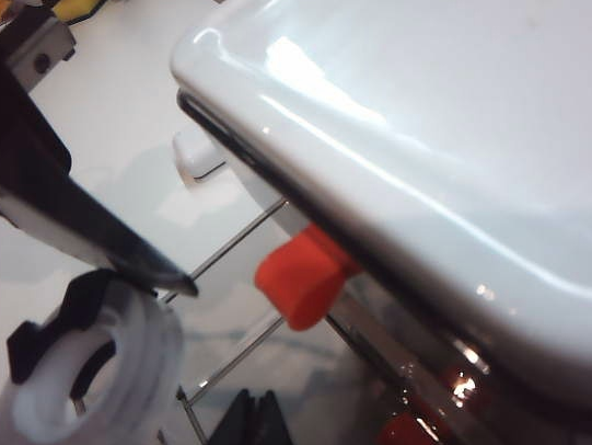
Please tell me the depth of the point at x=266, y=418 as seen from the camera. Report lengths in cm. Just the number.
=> 8.9
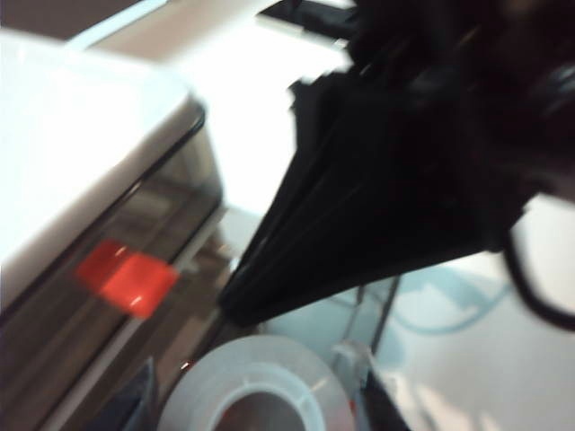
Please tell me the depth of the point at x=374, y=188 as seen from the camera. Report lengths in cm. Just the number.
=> 12.3
